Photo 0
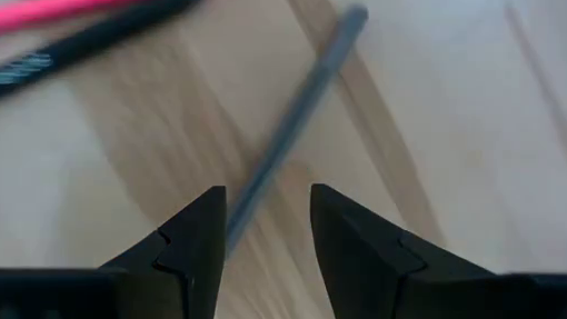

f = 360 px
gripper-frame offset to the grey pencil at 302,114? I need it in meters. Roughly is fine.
0.02 m right, 0.02 m up and 0.04 m forward
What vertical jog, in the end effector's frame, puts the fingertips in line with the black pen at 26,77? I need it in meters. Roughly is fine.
0.03 m up
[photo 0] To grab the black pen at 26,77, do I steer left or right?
left
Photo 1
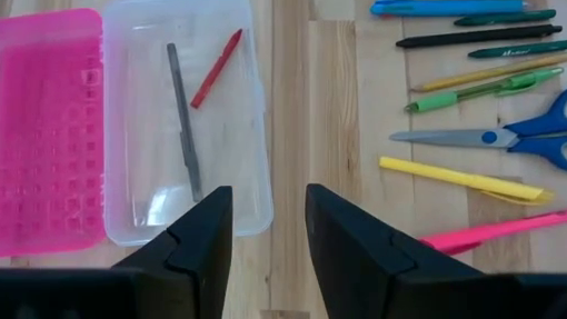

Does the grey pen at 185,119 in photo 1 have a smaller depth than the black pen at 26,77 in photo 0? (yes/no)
no
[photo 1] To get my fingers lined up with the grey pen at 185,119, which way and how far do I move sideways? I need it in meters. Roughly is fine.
0.06 m left
